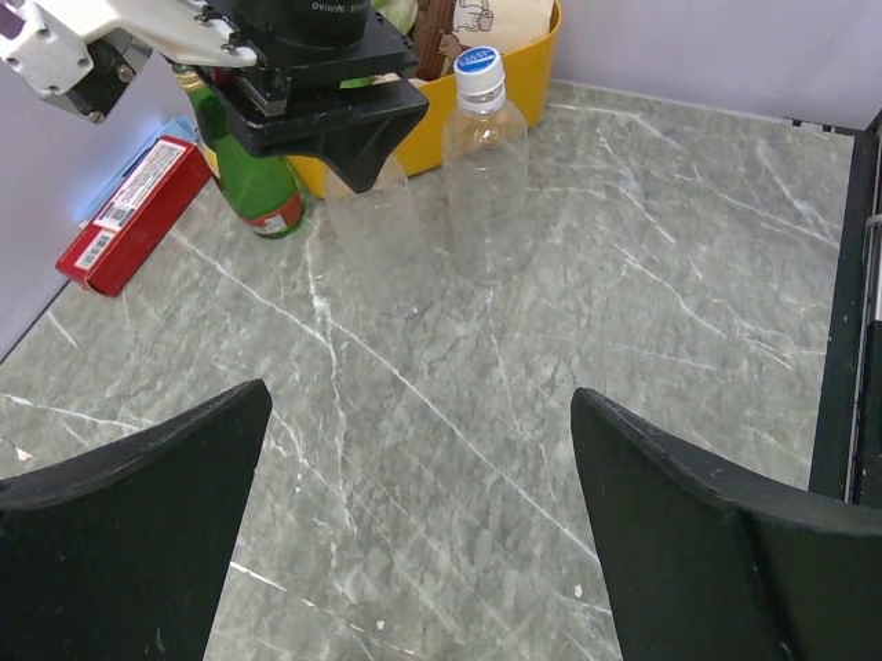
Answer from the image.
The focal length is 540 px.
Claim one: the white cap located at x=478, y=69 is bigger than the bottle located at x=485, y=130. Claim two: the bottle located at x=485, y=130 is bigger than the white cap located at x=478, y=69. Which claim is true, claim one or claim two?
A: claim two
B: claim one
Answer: A
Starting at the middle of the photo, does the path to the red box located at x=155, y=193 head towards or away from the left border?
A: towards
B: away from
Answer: A
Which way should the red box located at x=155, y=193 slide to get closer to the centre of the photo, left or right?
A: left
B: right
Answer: B
